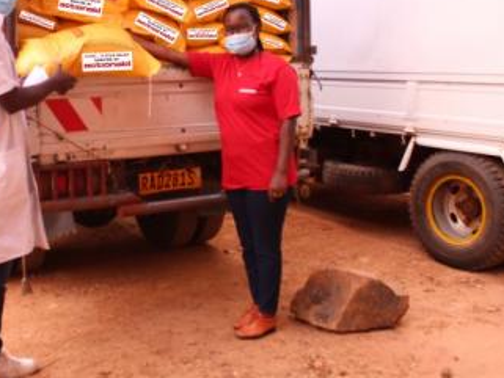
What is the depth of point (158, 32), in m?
4.582
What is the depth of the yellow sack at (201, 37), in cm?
472.7
